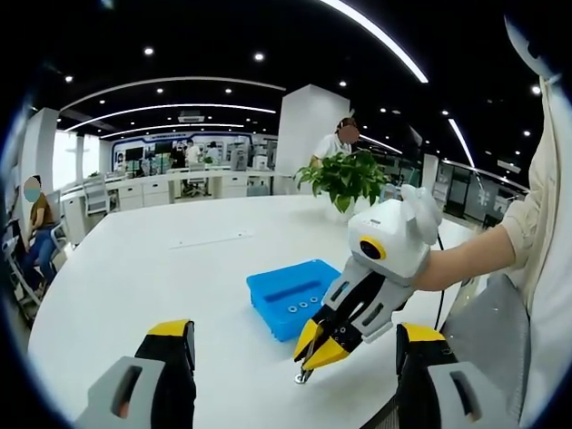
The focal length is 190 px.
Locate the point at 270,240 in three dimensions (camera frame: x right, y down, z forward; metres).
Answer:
(-0.050, 0.082, 0.590)

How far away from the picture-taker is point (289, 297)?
1.097 ft

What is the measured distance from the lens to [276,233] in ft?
2.14

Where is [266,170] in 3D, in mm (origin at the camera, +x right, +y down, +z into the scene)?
(-357, -809, 3398)

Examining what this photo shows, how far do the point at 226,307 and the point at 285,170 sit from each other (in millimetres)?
3373

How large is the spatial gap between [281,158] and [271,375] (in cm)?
371.2

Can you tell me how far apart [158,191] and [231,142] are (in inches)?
149.10

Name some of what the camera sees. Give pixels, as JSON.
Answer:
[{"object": "tweezers", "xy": [304, 373]}]

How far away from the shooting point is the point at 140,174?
13.083 feet

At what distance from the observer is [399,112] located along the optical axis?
3.23 metres

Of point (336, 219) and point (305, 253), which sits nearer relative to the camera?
point (305, 253)

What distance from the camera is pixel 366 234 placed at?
0.469 ft

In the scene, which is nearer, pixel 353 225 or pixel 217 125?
pixel 353 225

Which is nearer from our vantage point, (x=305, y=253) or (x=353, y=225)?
(x=353, y=225)

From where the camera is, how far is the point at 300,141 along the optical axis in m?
3.07

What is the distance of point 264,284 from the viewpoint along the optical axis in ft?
1.06

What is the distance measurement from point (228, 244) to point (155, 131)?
624.6 cm

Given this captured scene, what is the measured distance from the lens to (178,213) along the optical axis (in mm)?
792
